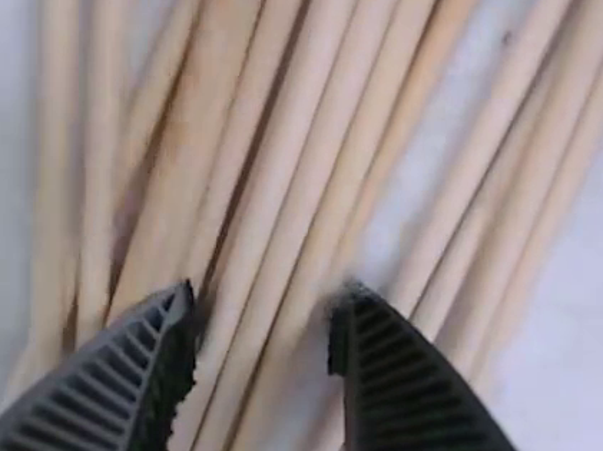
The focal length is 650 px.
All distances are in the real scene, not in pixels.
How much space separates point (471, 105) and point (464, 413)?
0.188ft

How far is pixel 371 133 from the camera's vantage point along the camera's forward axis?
121 mm

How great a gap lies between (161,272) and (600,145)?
0.283ft

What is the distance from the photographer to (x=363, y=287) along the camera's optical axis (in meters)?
0.135

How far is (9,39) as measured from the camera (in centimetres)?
11.7

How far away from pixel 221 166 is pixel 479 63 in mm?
52

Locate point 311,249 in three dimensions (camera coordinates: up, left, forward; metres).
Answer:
(-0.005, -0.002, 0.129)

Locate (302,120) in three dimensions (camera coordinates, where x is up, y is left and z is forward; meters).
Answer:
(0.019, 0.000, 0.119)

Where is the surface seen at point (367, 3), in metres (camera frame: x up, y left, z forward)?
(0.039, -0.011, 0.113)

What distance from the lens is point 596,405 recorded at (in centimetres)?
14.3

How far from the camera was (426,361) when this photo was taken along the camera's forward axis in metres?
0.105

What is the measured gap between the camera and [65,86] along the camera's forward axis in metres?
0.117

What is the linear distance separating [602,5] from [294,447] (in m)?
0.106

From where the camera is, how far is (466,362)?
0.137 m

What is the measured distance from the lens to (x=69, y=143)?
4.80 inches

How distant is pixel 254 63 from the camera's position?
0.387 feet

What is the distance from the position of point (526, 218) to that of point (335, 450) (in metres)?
0.063
